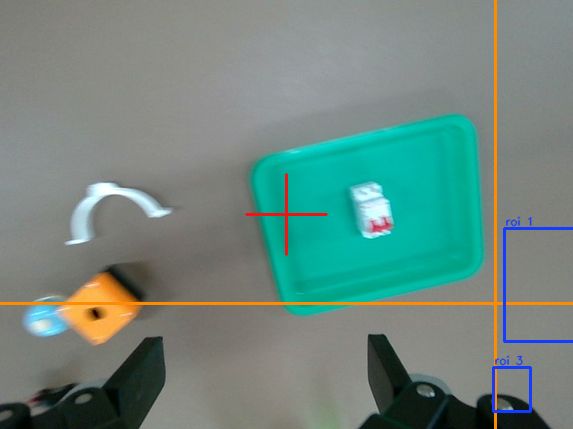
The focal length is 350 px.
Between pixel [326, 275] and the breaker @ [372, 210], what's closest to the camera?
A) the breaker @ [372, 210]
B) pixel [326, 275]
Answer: A) the breaker @ [372, 210]
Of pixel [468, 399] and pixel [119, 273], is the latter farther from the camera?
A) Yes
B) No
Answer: B) No
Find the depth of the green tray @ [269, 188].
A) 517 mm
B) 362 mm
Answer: A) 517 mm
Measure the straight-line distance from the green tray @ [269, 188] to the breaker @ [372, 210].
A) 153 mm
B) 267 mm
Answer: A) 153 mm
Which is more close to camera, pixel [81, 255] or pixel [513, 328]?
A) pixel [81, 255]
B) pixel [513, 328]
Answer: A) pixel [81, 255]
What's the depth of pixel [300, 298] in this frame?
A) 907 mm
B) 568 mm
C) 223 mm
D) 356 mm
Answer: B) 568 mm
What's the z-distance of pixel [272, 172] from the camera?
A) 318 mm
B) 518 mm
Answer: B) 518 mm
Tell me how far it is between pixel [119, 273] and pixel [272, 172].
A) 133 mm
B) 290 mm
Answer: B) 290 mm
